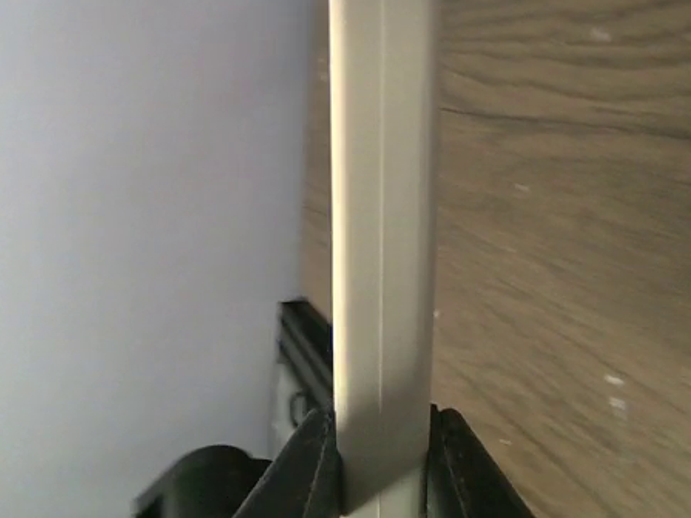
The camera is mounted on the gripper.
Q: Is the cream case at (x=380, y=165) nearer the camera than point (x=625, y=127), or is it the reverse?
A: The cream case at (x=380, y=165) is nearer.
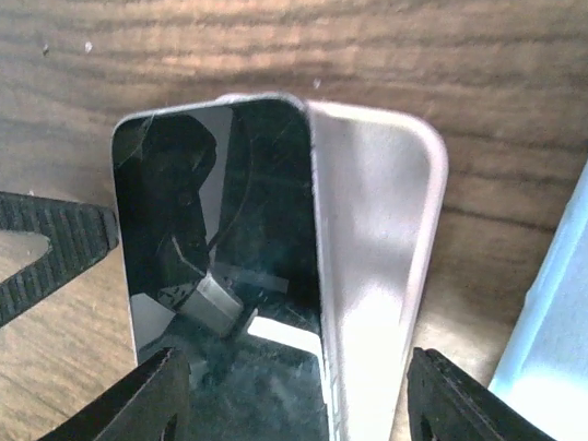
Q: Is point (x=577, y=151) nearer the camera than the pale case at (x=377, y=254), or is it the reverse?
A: Point (x=577, y=151) is nearer.
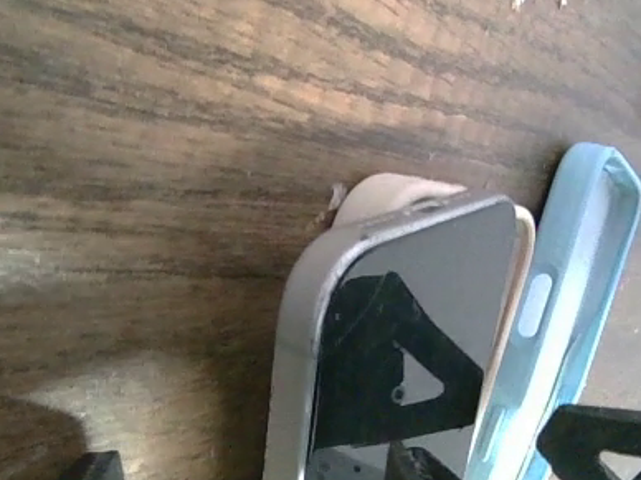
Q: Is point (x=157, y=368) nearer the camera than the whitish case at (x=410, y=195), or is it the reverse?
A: Point (x=157, y=368) is nearer.
